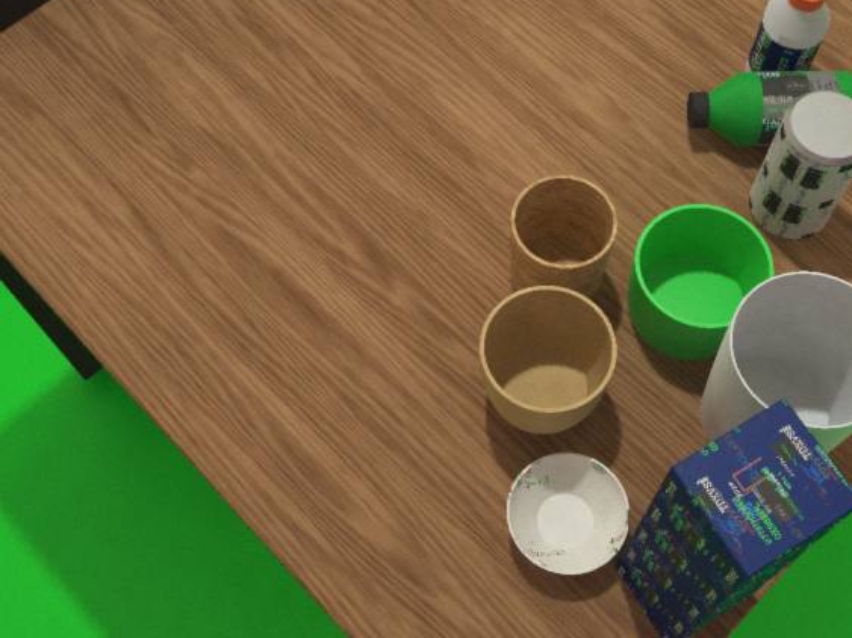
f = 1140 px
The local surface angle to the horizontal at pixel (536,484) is 47 deg.
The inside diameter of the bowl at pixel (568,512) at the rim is 8 cm.
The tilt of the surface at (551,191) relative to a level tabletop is 90 deg.
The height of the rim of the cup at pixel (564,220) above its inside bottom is 9 cm.
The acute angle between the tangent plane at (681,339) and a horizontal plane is 88 deg.
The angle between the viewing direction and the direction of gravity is 24 deg.
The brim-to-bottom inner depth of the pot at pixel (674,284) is 7 cm.
